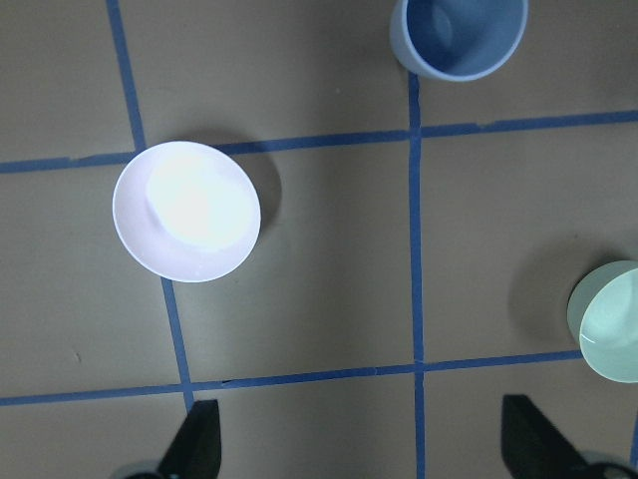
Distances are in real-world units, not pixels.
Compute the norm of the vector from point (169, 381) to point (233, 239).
approx. 172 millimetres
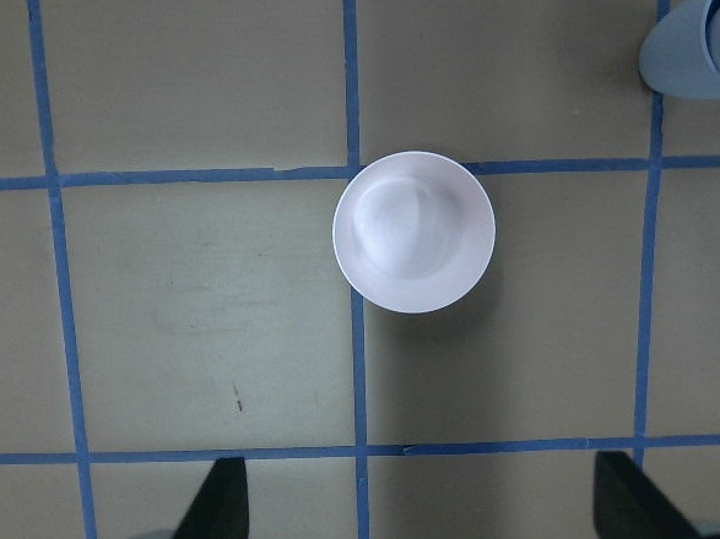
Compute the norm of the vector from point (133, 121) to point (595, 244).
approx. 381 millimetres
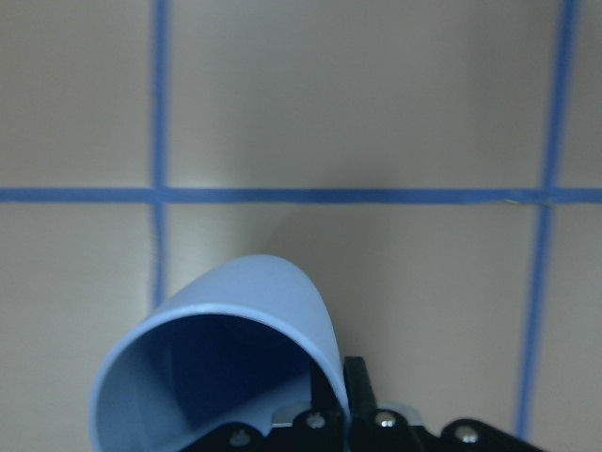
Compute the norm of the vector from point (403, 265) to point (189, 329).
approx. 144 millimetres
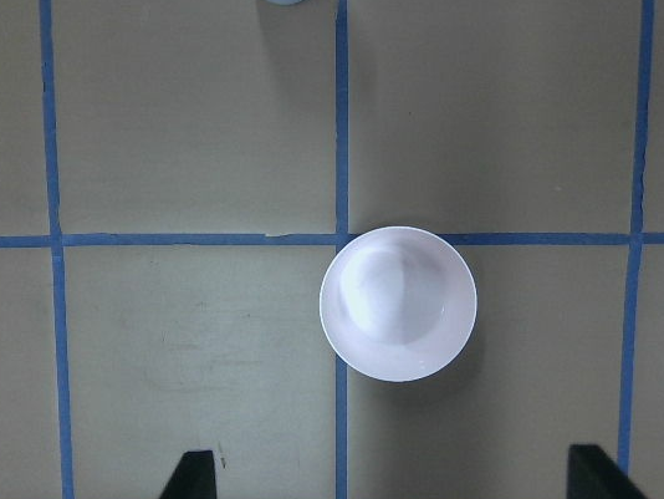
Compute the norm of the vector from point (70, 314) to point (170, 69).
approx. 222 millimetres
